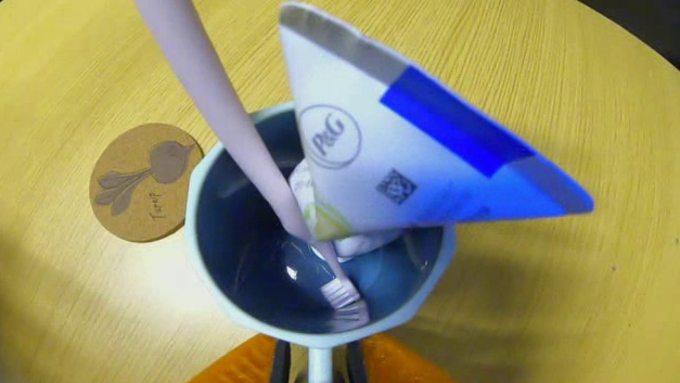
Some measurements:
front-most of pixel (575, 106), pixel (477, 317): Pixel (477, 317)
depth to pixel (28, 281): 16.4 cm
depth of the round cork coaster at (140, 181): 18.8 cm
